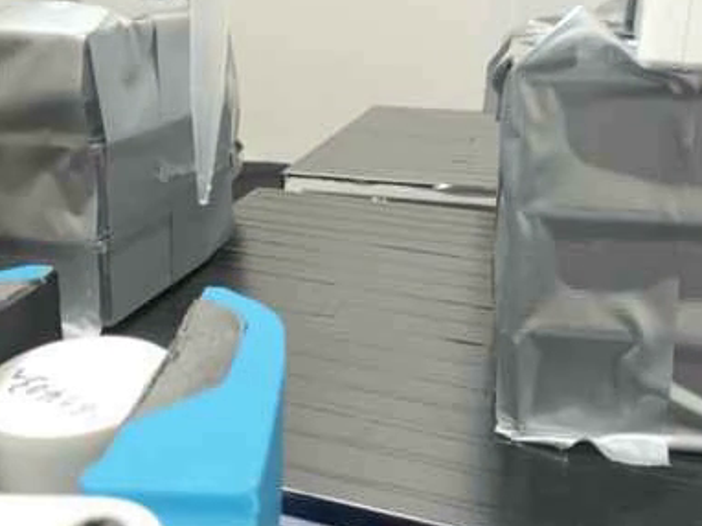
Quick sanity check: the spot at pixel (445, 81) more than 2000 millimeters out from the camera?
No.
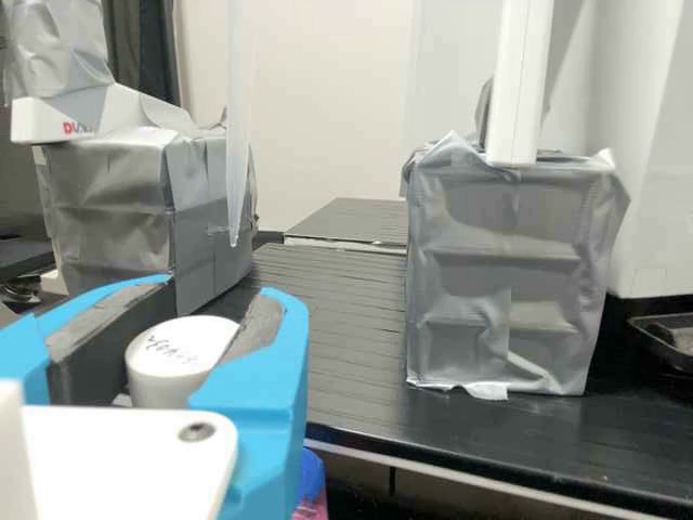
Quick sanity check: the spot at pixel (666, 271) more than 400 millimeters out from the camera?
No.
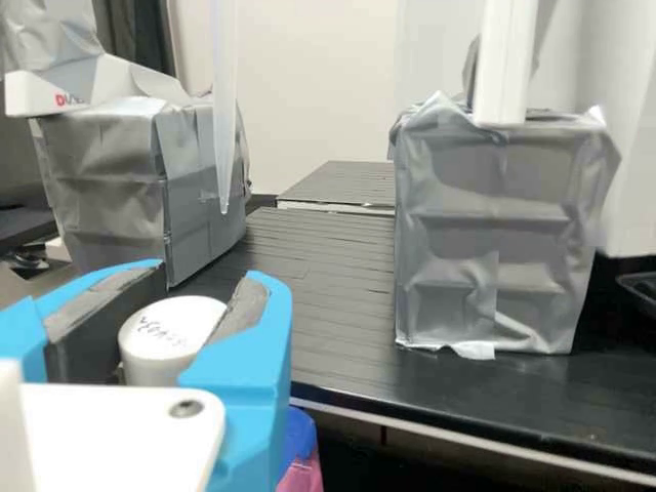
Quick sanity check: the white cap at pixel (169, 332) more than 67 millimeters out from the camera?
Yes.
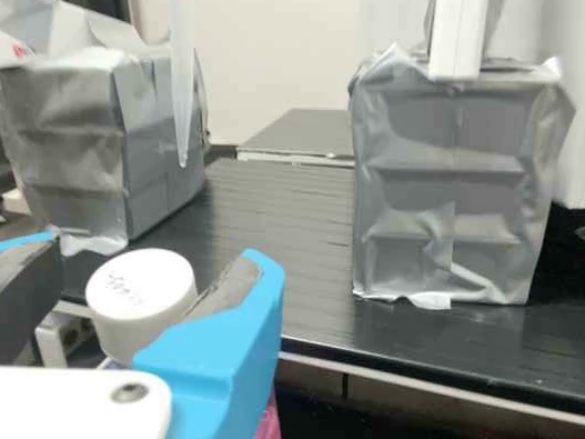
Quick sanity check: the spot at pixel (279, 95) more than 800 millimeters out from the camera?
Yes.
